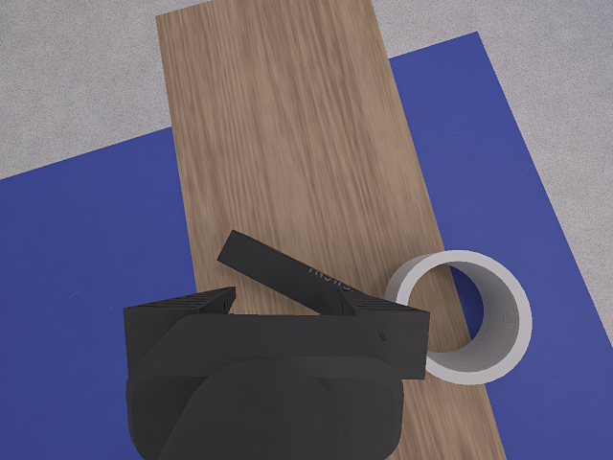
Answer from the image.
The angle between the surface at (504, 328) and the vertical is 0 degrees.
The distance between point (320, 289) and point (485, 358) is 13 centimeters.
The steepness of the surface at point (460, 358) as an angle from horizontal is 90 degrees.
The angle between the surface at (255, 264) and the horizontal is 0 degrees.
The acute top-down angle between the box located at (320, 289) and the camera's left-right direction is 26 degrees.
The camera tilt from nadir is 10 degrees.
